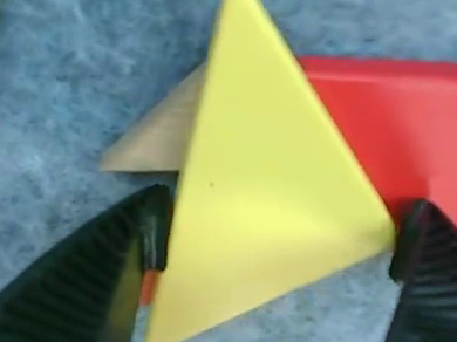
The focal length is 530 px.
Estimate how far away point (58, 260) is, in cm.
9.3
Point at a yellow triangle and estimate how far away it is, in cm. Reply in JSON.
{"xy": [280, 210], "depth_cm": 10.7}
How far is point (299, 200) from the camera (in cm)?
10.6
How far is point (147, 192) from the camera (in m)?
0.113
